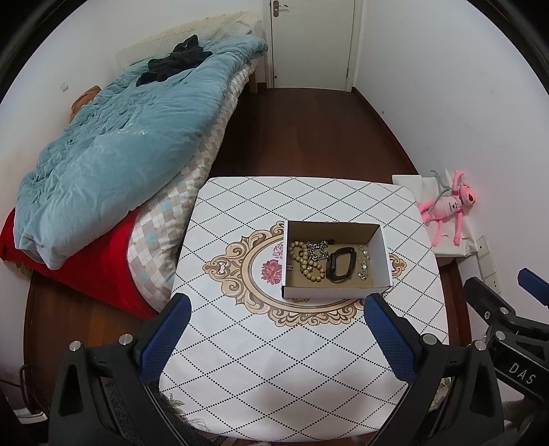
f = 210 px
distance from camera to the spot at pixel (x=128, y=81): 1017 mm.
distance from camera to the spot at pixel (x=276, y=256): 403 mm.
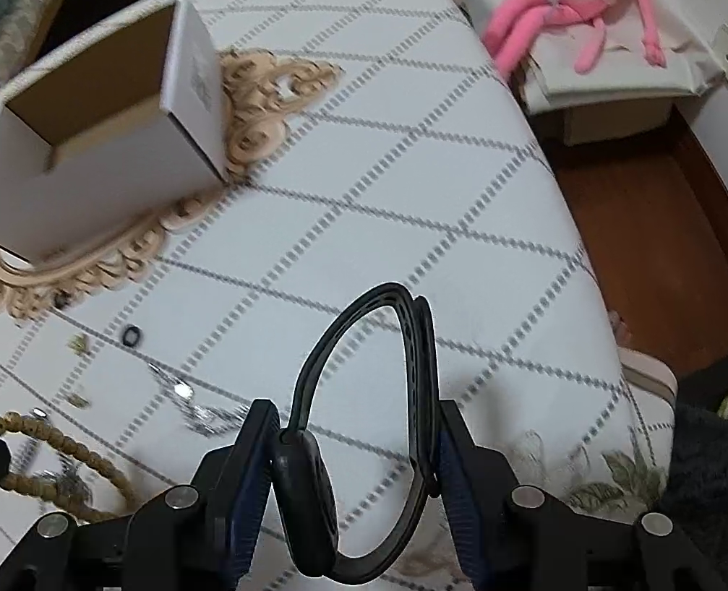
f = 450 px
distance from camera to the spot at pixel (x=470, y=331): 204 mm.
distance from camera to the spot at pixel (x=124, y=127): 288 mm.
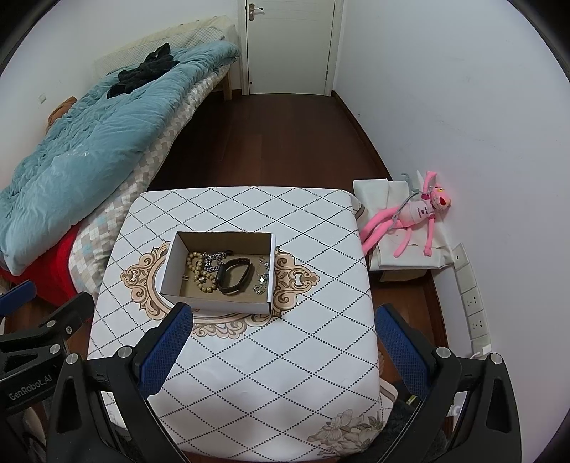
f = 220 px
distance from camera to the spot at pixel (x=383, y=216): 768 mm.
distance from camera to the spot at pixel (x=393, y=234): 770 mm.
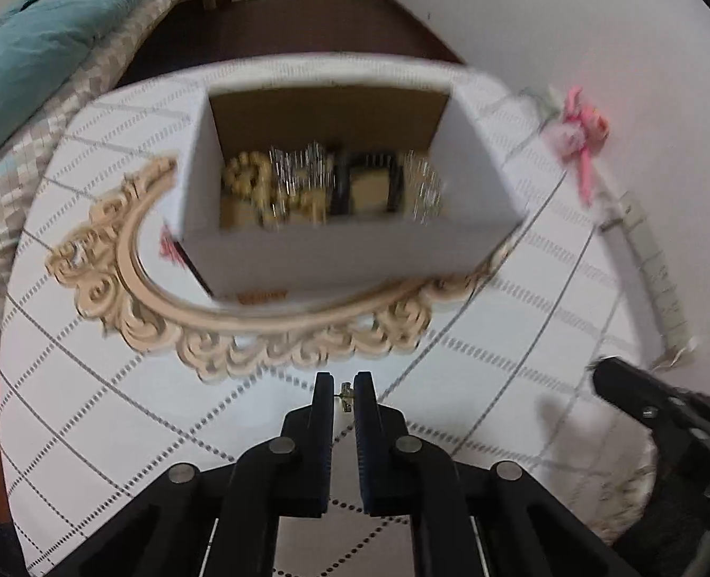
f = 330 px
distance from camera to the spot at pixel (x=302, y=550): 137 mm.
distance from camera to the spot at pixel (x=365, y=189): 231 mm.
